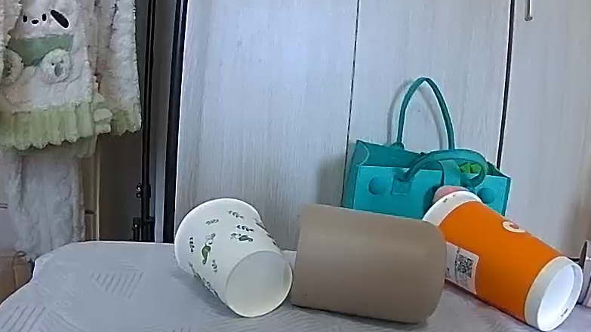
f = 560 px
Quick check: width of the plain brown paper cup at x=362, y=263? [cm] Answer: 7.1 centimetres
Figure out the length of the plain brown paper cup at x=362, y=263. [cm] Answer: 10.1 centimetres
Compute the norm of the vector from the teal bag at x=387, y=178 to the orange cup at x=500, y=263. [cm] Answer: 52.6 centimetres
